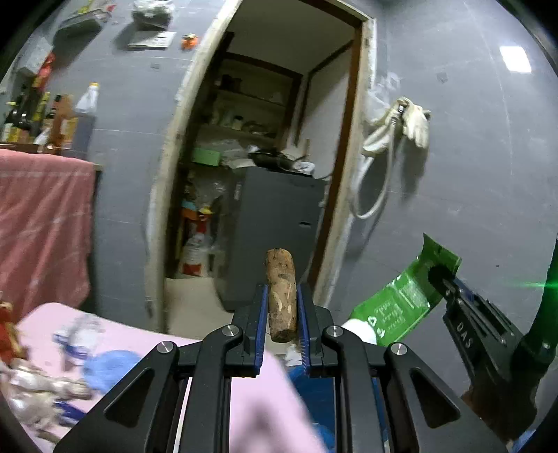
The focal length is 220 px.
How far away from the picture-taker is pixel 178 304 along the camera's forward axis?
3.734 ft

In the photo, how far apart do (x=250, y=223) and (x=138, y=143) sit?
0.697 m

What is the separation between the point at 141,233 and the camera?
23.65 inches

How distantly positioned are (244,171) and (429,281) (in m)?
1.059

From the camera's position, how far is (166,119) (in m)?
0.546

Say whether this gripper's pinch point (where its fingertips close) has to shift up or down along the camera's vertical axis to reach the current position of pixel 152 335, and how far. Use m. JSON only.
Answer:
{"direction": "down", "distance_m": 0.124}

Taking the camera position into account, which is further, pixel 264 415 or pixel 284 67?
pixel 284 67

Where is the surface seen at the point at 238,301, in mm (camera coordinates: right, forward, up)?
(-249, 1204, -391)

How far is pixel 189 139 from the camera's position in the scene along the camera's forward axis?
130.0 cm

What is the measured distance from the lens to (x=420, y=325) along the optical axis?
561mm

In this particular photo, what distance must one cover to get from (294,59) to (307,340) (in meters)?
2.280

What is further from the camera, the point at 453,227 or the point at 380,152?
the point at 380,152

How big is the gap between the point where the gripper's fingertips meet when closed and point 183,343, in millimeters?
247

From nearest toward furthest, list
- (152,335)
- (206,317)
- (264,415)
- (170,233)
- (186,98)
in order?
(264,415)
(152,335)
(186,98)
(206,317)
(170,233)

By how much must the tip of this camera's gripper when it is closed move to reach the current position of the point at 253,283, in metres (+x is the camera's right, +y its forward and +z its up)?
(-0.153, 1.079, -0.246)

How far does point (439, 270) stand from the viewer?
154 mm

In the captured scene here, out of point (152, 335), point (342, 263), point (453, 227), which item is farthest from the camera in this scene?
point (342, 263)

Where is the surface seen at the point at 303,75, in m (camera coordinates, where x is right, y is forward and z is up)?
(0.249, 1.785, 1.680)

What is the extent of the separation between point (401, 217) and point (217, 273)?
46.63 inches

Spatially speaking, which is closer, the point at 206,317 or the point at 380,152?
the point at 380,152

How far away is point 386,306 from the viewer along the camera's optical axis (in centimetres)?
17.1

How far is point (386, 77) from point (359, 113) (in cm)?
32.5

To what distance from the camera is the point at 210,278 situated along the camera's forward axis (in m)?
1.588

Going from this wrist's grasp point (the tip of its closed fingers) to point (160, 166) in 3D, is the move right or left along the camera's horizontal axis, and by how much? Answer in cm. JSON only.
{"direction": "left", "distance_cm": 38.3}

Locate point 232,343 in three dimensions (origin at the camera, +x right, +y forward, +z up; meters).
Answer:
(-0.018, 0.071, -0.040)

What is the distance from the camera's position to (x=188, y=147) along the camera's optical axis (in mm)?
1314

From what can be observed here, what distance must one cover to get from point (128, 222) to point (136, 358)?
0.572 meters
